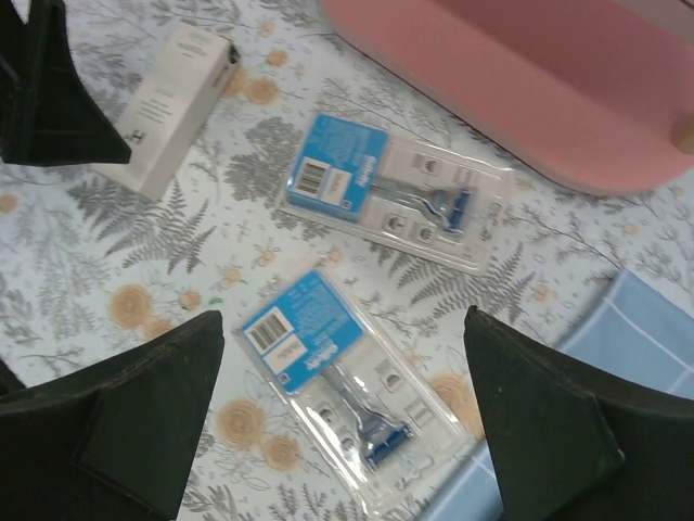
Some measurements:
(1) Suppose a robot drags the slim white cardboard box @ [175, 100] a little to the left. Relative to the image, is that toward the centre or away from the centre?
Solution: away from the centre
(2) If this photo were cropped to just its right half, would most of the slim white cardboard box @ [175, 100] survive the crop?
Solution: no
